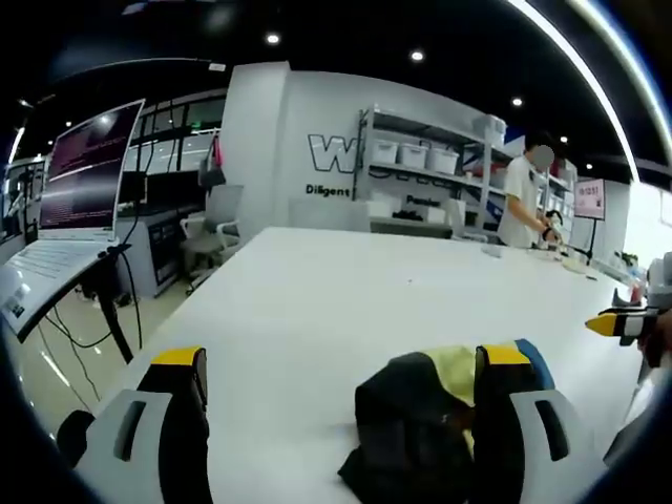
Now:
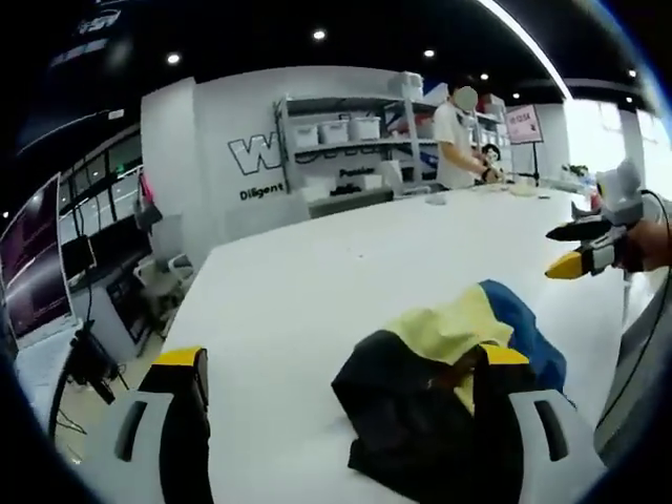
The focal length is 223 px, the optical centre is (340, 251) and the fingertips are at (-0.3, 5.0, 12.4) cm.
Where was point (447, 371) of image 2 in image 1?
[464, 411]
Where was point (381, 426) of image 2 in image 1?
[386, 444]
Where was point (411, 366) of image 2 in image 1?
[434, 397]
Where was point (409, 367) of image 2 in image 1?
[433, 397]
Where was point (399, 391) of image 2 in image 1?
[414, 416]
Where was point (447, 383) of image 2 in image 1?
[459, 423]
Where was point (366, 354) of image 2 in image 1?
[399, 371]
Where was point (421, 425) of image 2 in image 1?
[424, 455]
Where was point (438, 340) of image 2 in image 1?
[466, 379]
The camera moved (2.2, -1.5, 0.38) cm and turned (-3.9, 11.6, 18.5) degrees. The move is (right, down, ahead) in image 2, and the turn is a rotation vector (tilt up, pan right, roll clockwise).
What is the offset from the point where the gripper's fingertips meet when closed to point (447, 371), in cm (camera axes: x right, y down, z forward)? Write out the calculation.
Match in image 1: (464, 411)
Lens distortion: too large to triangulate
Depth by eye: about 17.5 cm
Right of the camera: about 10.4 cm
Down from the camera: about 11.6 cm
From the fingertips = (right, down, depth) - fingertips = (10.4, 11.6, 17.5) - (-0.3, 5.0, 12.4) = (10.7, 6.6, 5.1) cm
Is that point where the fingertips would close? no
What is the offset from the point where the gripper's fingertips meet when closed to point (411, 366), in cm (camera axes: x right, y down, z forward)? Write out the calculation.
Match in image 1: (434, 397)
Lens distortion: too large to triangulate
Depth by eye: about 18.5 cm
Right of the camera: about 6.7 cm
Down from the camera: about 11.0 cm
From the fingertips = (right, down, depth) - fingertips = (6.7, 11.0, 18.5) - (-0.3, 5.0, 12.4) = (7.0, 6.0, 6.1) cm
Is that point where the fingertips would close? no
